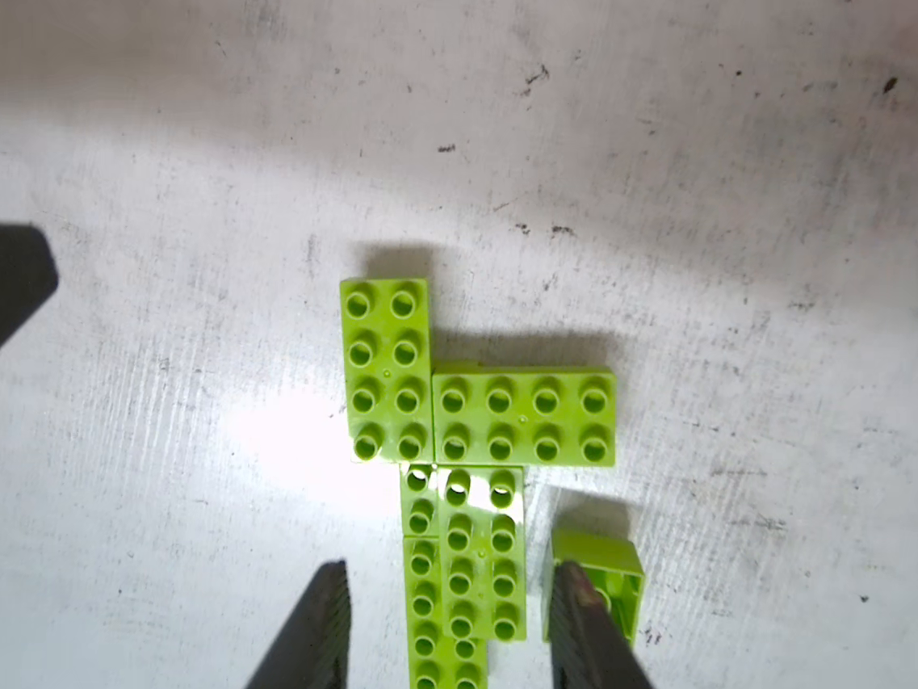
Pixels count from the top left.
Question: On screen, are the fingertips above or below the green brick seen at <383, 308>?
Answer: below

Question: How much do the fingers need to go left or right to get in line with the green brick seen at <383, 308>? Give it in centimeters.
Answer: left by 2.4 centimetres

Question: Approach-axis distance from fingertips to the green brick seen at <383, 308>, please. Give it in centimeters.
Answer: 10.7 centimetres

